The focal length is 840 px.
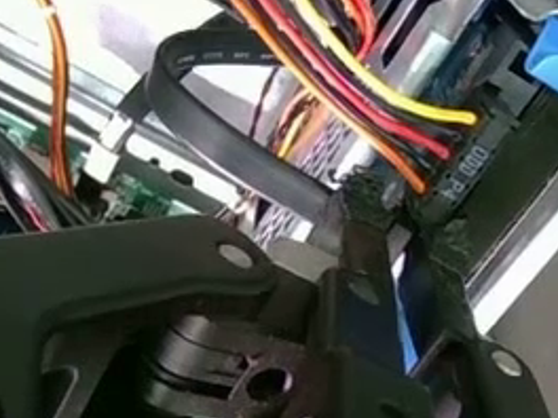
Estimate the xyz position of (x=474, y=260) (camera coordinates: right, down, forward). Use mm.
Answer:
(39, 10, 165)

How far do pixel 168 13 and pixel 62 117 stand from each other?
0.06 metres

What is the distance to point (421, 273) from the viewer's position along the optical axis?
5.64 inches

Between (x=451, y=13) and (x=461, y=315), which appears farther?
(x=451, y=13)

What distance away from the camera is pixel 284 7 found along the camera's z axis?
6.17 inches

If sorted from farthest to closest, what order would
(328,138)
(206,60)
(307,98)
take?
1. (307,98)
2. (328,138)
3. (206,60)

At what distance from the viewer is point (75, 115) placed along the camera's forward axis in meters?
0.31

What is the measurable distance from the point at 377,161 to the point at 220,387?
0.07 m

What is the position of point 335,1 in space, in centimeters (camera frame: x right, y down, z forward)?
(1.3, -4.6, 19.3)

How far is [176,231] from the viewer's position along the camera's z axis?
110mm

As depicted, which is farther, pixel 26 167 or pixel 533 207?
pixel 26 167

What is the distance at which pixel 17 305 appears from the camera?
84mm

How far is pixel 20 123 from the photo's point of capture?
1.019 feet

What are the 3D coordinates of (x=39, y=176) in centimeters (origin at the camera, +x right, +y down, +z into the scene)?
(-7.0, -0.9, 25.4)

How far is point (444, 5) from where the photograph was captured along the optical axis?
0.535 feet

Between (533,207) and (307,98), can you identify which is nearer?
(533,207)

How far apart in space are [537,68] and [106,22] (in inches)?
7.79

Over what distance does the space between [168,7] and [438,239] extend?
0.18m

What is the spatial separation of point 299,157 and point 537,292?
0.340ft

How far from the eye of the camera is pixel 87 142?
314 millimetres

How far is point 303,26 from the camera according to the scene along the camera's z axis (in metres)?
0.15

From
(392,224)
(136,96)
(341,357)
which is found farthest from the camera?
(136,96)
